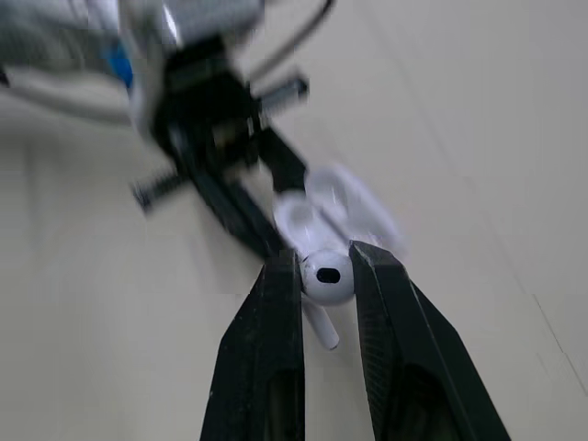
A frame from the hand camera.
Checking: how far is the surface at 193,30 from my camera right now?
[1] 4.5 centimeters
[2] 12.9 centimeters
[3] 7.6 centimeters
[2] 12.9 centimeters
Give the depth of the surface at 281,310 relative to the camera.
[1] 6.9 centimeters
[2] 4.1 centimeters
[1] 6.9 centimeters
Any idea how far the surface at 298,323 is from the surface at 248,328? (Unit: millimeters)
9 millimeters
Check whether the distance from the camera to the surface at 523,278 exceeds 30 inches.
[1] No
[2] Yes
[1] No
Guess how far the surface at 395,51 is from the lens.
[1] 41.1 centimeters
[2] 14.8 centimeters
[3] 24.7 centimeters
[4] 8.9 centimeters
[1] 41.1 centimeters
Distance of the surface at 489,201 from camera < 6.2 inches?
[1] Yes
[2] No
[2] No
